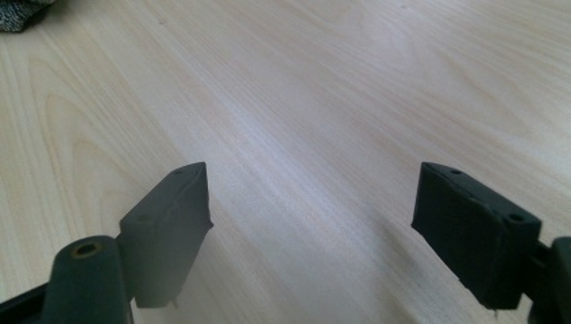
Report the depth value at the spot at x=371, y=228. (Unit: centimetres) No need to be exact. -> I'd say 12 centimetres.
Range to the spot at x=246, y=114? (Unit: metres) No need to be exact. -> Approximately 0.15 metres.
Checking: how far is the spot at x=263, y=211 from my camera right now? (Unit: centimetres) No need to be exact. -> It's 12 centimetres away.
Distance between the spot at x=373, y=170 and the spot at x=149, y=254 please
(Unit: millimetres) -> roughly 98 millimetres
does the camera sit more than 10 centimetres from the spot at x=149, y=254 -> No.
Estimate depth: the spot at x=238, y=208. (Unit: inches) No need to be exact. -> Maybe 5 inches.
